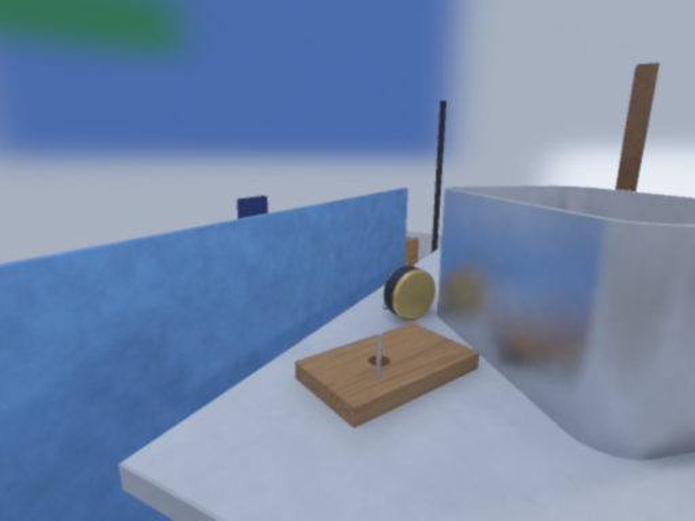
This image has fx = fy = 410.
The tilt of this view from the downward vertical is 75 deg.
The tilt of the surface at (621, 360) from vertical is 0 deg.
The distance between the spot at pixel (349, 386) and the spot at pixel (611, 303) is 25.6 cm.
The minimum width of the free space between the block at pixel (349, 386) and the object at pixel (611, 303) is 2.1 cm.
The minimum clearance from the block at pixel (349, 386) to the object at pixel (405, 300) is 4.6 cm.
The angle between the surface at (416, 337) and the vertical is 90 deg.
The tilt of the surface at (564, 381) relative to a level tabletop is 90 deg.
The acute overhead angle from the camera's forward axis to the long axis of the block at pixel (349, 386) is 53 deg.
